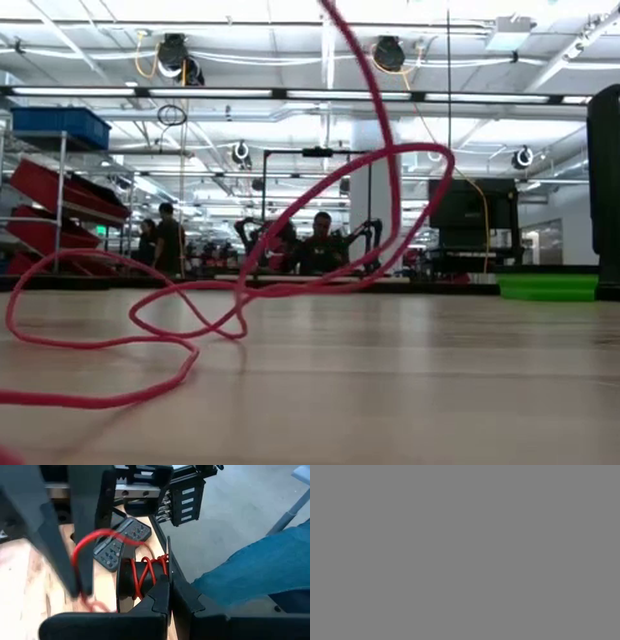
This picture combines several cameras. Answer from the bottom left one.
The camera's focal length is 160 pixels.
Q1. is the camera less than 20 centimetres away from pixel (179, 508)
A1. No

Q2. Give me the depth of pixel (68, 487). Spell it out.
A2. Eleven centimetres

Q3. Please compute the straight-line distance between pixel (180, 563) and pixel (219, 502). Spell it out.
A3. Eighty centimetres

Q4. Pixel (219, 502) is further than pixel (220, 534) by how much? Spell it out.
A4. Twenty-two centimetres

Q5. How far into the scene is pixel (180, 563), counting from the camera? Spell it out.
A5. One hundred twenty-two centimetres

